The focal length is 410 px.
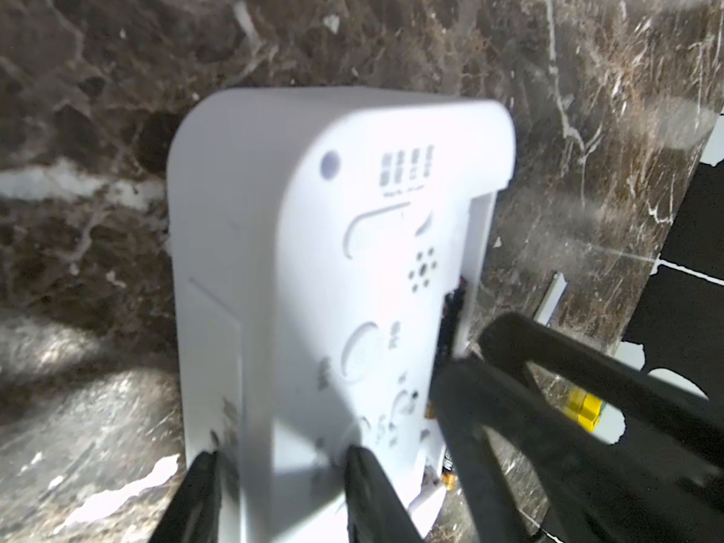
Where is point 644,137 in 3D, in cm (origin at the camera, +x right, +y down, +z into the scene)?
(22.6, -10.7, 39.0)

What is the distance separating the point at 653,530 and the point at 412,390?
0.150 ft

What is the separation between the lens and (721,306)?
0.64m

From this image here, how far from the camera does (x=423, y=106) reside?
0.08 metres

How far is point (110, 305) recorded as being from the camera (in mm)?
89

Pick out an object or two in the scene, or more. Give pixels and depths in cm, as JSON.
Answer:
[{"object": "white alarm", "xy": [308, 270], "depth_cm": 6.8}]

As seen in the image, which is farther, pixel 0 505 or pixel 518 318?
pixel 518 318

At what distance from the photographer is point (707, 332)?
25.45 inches

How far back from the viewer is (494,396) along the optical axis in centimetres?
10.7

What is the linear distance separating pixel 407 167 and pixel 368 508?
0.191ft

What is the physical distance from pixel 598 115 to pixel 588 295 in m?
0.18

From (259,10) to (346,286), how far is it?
67mm

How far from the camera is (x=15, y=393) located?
3.11 inches

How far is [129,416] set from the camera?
0.337 ft

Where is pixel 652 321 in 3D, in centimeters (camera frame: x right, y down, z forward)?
(38.3, 5.8, 66.9)

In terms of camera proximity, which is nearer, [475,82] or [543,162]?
[475,82]

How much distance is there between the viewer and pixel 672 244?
67.1cm

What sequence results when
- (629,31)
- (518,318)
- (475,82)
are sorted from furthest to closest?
(629,31) > (475,82) > (518,318)
